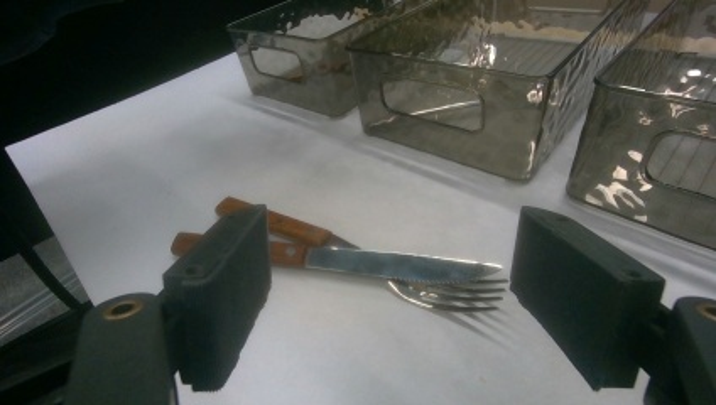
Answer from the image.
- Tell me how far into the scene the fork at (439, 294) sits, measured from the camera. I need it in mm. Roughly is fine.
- Around 195 mm.
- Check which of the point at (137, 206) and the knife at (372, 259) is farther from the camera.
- The point at (137, 206) is further.
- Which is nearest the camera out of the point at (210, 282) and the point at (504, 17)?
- Looks like the point at (210, 282).
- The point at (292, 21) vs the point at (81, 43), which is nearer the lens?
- The point at (292, 21) is in front.
